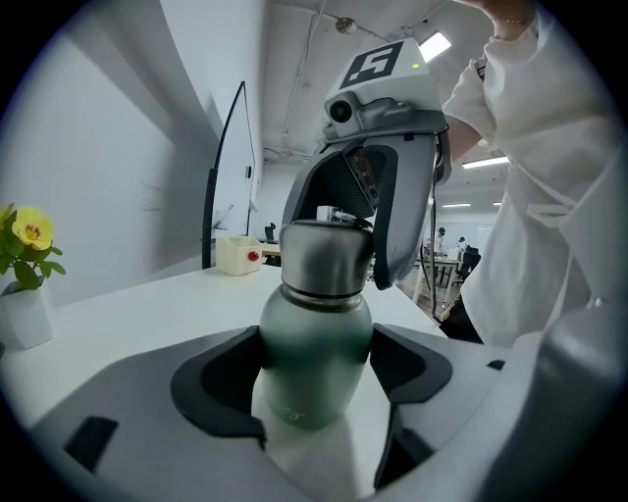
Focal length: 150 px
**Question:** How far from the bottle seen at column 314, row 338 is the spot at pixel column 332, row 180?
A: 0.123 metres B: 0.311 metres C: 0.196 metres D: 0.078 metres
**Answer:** A

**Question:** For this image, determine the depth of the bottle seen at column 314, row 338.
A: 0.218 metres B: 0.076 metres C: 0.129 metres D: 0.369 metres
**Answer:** B

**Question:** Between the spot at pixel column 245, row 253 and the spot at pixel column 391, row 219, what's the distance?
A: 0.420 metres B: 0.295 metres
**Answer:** A

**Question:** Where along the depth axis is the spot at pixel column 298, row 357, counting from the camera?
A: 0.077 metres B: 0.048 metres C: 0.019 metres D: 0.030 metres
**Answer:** A

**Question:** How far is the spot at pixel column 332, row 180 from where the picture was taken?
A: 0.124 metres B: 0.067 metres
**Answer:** A

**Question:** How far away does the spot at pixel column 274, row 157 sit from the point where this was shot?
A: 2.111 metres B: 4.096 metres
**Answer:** B

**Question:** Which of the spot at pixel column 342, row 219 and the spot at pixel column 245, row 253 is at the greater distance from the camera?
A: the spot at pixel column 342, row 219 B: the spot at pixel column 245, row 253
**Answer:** B

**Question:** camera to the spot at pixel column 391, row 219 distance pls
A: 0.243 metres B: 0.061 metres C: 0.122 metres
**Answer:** B

